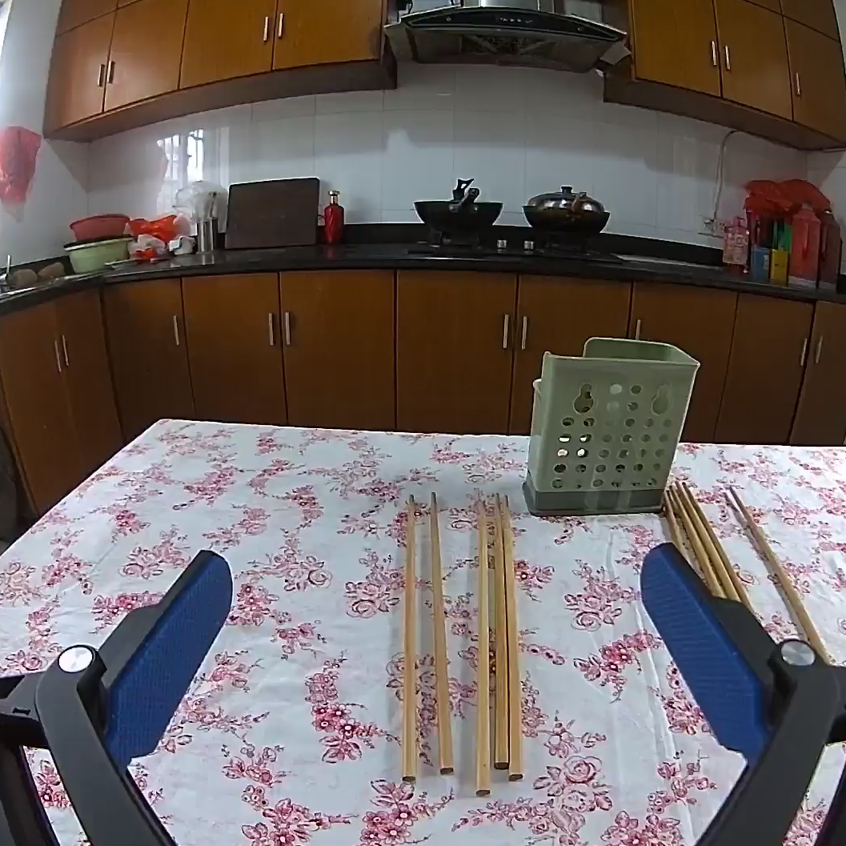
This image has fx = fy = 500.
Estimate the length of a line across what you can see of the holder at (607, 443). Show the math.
Physical size: about 15.6 cm
Edge pixels: (599, 513), (621, 338)
Size in the image = sqrt((621 - 599)^2 + (513 - 338)^2) = 176 px
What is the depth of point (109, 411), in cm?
163.0
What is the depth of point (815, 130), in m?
1.35
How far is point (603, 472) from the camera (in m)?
0.40
